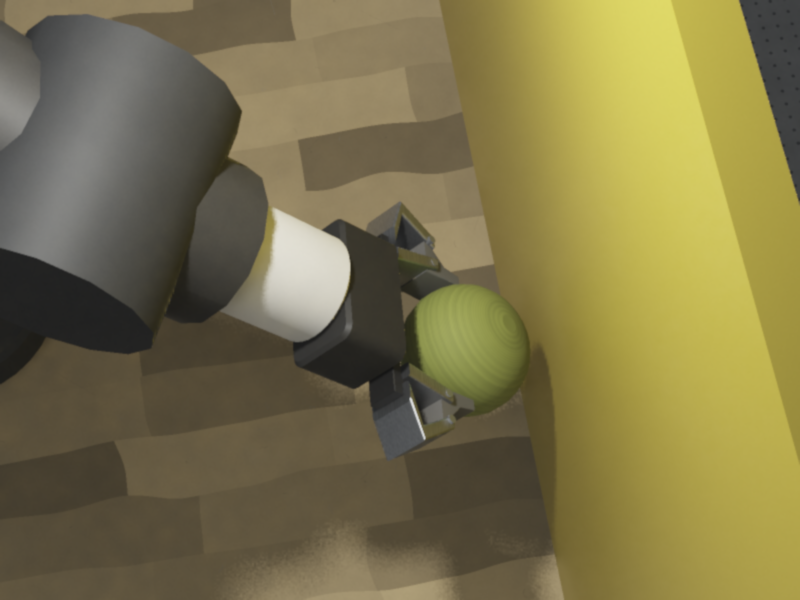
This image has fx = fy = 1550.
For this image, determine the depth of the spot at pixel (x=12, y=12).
1124 millimetres
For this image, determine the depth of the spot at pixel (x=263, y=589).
958 millimetres
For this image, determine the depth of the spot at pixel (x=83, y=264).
626 millimetres
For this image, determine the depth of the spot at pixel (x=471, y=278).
1037 millimetres
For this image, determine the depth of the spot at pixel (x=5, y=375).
1003 millimetres
